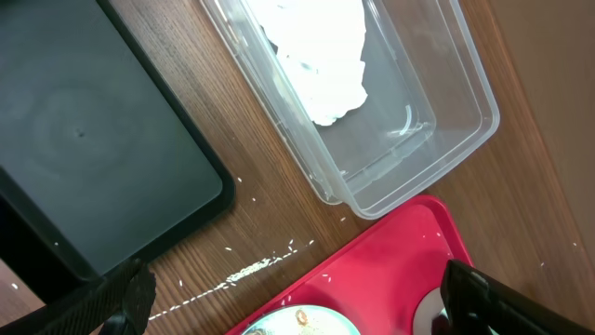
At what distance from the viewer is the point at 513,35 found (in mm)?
431

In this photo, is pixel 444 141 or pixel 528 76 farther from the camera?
pixel 528 76

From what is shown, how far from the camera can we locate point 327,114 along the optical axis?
33.8 centimetres

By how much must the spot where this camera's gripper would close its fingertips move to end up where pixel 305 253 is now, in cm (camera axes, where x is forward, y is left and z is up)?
(26.5, -1.0, -6.8)

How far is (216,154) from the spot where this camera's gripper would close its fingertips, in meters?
0.248

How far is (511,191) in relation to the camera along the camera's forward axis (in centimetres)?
45.2

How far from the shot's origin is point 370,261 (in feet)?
1.265

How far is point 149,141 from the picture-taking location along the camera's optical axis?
0.988 ft

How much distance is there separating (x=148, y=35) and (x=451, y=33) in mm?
301

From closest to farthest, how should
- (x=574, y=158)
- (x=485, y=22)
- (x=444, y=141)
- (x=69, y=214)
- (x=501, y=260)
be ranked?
(x=69, y=214) < (x=444, y=141) < (x=485, y=22) < (x=501, y=260) < (x=574, y=158)

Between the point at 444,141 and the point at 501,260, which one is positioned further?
the point at 501,260

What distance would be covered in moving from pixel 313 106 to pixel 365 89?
0.079m

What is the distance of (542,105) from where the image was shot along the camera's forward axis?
459mm

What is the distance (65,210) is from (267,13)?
0.908 feet

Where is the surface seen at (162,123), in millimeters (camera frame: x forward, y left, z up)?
(303, 137, 46)

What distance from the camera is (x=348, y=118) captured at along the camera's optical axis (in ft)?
1.189

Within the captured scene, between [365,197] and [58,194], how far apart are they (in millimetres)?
297

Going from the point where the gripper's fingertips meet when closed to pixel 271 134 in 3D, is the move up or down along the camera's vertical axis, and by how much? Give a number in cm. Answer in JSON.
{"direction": "up", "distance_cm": 7.2}

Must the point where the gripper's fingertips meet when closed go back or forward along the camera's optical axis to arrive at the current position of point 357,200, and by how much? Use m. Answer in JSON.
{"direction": "forward", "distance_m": 0.219}

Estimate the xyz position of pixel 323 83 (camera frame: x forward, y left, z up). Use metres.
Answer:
(0.326, -0.027, 0.092)

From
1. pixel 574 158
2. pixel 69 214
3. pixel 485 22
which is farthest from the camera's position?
pixel 574 158

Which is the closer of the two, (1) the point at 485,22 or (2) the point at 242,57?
(2) the point at 242,57

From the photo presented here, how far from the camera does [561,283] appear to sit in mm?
498

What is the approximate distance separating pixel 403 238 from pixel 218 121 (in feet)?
0.911

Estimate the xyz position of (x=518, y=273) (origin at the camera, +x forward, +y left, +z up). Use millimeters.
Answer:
(467, -345, -164)

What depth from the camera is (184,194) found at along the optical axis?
313 mm

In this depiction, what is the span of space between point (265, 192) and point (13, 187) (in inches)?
9.17
